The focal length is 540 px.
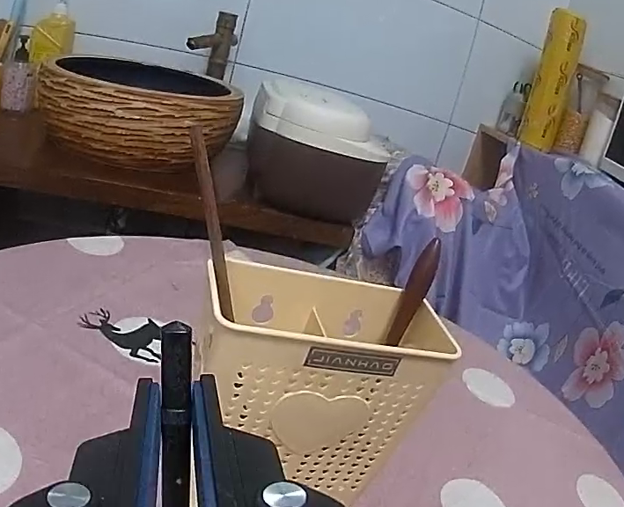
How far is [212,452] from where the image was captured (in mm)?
89

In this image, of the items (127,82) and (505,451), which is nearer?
(505,451)

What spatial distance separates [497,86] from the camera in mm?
1401

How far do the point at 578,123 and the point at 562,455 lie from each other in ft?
3.16

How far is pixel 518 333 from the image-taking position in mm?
1093

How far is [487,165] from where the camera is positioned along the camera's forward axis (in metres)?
1.41

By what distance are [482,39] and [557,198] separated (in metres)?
0.50

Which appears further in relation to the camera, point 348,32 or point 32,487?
point 348,32

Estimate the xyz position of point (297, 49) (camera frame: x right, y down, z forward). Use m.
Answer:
(-0.019, -0.482, 1.227)

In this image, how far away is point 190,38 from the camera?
1.04 m

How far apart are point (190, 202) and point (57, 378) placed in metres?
0.49

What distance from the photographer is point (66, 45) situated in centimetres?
102.8

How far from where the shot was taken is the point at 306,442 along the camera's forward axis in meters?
0.30

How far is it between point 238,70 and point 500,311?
791 millimetres

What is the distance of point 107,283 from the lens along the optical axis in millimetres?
524

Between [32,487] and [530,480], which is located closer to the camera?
[32,487]

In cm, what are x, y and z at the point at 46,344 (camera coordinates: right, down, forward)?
(-22.0, 7.8, 40.9)

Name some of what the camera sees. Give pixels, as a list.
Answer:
- black chopstick [172, 368]
